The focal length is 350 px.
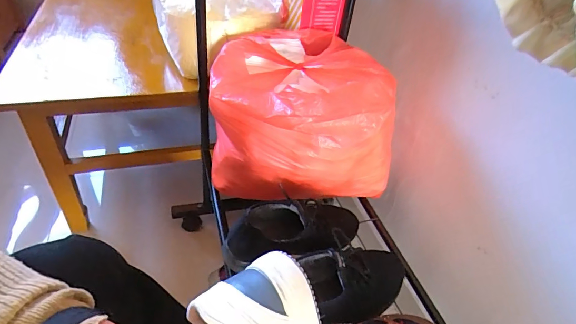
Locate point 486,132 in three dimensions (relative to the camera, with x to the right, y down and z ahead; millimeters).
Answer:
(311, -47, 546)

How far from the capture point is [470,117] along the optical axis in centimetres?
56.5

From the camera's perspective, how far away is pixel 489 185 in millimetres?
558

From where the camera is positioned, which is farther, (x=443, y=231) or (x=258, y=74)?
(x=443, y=231)

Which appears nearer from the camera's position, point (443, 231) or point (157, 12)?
point (443, 231)

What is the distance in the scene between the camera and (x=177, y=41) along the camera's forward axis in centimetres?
69.7

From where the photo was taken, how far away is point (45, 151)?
0.712 metres

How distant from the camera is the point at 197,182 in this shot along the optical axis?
1.124 meters

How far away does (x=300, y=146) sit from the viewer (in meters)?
0.555

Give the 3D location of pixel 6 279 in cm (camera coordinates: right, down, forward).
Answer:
(-21.2, 8.9, 26.2)

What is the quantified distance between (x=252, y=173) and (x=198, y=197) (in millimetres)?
574

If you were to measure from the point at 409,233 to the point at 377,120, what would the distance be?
30.9 cm

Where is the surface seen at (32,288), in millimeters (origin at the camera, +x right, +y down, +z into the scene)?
(-191, 95, 260)

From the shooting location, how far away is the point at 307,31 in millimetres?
682

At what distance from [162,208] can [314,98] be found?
0.827m

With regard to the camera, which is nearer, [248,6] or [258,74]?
[258,74]

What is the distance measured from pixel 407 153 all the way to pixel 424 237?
0.582ft

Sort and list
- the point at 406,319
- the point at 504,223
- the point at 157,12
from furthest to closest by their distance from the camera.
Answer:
the point at 157,12
the point at 504,223
the point at 406,319

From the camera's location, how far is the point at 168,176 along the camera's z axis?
1130 millimetres

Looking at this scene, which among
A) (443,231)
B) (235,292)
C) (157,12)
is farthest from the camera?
(157,12)

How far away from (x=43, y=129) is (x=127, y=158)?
0.169 meters

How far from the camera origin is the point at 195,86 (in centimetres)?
74.2

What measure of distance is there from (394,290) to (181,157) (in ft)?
1.846
